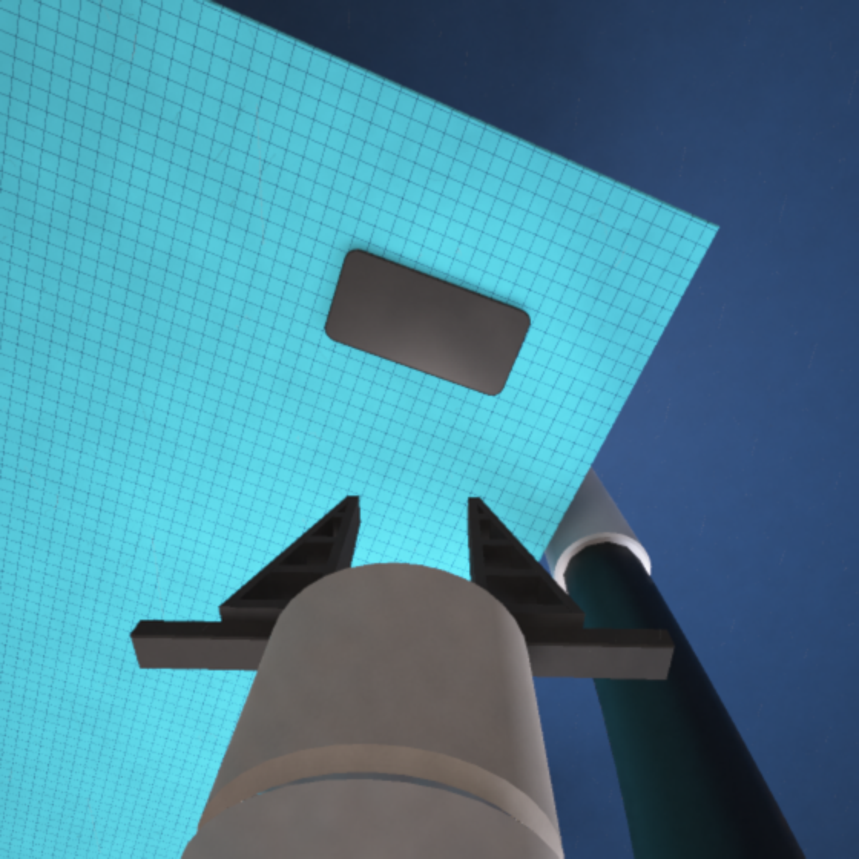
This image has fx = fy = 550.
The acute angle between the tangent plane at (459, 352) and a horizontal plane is 0°.
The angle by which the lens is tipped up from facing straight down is 20°.
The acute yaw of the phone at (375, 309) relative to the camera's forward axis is 73°.
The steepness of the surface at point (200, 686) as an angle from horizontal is 0°.
